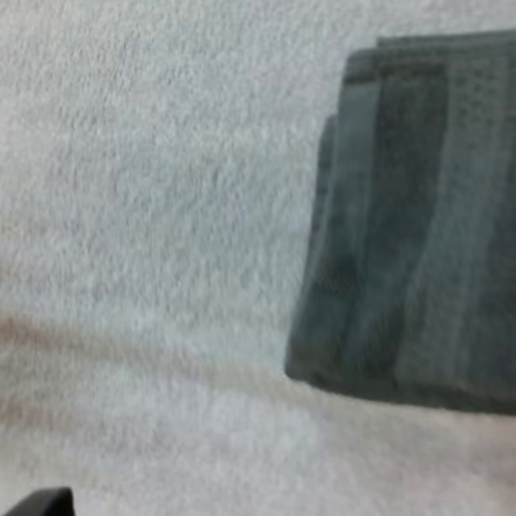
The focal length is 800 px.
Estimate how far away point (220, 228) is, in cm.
35.4
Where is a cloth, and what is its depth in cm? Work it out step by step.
Pixel: (486, 269)
Endpoints: (476, 37), (476, 409)
Apparent span = 409 - 37 = 372 px
True span ≈ 13.8 cm
Distance = focal length · true span / apparent span = 800 · 13.8 / 372 = 29.7 cm
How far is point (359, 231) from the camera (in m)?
0.312
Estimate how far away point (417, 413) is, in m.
0.298
